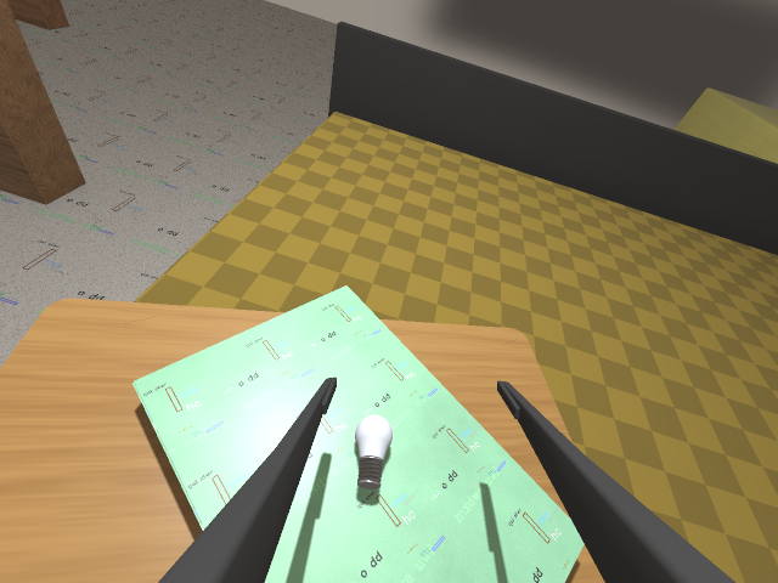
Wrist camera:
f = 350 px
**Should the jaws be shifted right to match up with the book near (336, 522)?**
No.

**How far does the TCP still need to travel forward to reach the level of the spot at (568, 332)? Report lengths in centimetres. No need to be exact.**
~17cm.

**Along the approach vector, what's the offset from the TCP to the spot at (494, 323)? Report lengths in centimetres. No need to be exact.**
~15cm.

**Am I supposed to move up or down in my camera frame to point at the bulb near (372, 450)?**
Down.

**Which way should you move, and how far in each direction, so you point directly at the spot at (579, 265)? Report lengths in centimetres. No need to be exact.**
Right: 20cm; up: 3cm.

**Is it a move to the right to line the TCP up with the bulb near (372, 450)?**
No.

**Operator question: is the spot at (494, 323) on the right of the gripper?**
Yes.

